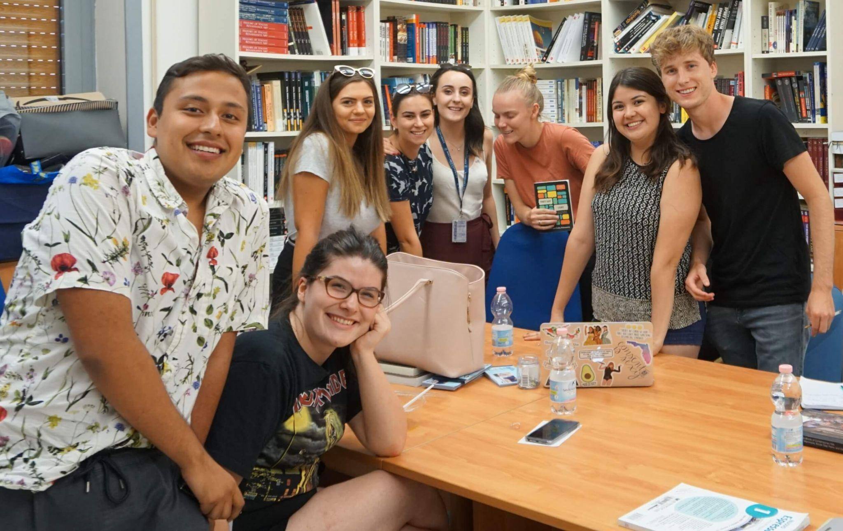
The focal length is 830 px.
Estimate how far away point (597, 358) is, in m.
2.31
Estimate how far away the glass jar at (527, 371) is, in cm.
236.9
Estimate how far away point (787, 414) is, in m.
1.77
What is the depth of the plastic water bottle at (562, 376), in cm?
211.3
